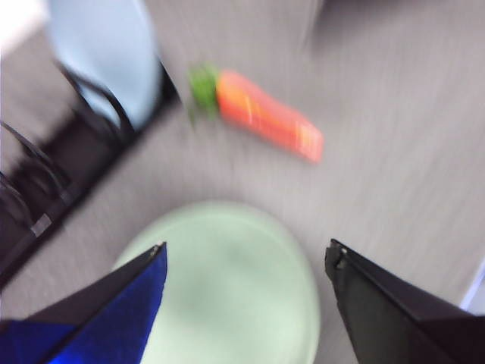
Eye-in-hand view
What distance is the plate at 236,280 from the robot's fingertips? 20.5cm from the fingertips.
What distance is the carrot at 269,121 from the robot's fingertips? 27.7cm from the fingertips.
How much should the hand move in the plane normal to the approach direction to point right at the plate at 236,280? Move the gripper 1.1cm left and 13.0cm down.
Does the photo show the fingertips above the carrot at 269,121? No.
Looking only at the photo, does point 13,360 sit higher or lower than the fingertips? In the photo, point 13,360 appears lower than the fingertips.
